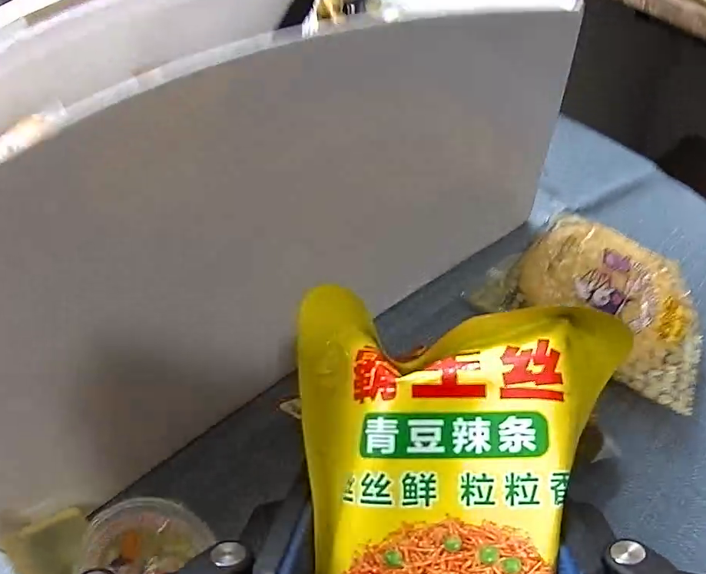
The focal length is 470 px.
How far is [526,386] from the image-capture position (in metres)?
0.086

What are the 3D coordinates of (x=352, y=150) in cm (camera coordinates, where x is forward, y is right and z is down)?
(13.0, -0.1, -3.8)

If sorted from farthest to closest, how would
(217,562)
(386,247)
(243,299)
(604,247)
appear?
(604,247)
(386,247)
(243,299)
(217,562)

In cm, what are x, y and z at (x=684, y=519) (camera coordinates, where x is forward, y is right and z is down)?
(12.4, 11.8, 8.2)

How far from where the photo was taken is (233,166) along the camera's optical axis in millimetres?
108

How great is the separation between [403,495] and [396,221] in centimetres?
10.1

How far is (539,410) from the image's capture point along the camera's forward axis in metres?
0.083

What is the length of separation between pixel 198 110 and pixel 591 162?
281mm

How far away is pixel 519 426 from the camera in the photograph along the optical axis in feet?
0.272

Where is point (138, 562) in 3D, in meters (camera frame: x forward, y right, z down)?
(0.101, -0.061, 0.070)

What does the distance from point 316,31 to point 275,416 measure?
124 mm

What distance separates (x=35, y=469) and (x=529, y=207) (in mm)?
241

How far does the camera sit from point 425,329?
189 millimetres

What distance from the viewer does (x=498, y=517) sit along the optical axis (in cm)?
7.7

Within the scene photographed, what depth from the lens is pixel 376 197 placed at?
149 millimetres

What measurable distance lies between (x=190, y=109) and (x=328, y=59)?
0.036 m

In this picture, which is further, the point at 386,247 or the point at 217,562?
the point at 386,247

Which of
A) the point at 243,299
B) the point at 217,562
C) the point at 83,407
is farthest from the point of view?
the point at 243,299

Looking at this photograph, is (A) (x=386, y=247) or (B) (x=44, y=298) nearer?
(B) (x=44, y=298)

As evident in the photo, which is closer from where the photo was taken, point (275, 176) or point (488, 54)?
point (275, 176)

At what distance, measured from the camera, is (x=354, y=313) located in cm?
11.1

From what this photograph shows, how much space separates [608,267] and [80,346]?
20.0 cm

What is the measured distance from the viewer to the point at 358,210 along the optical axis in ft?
0.483
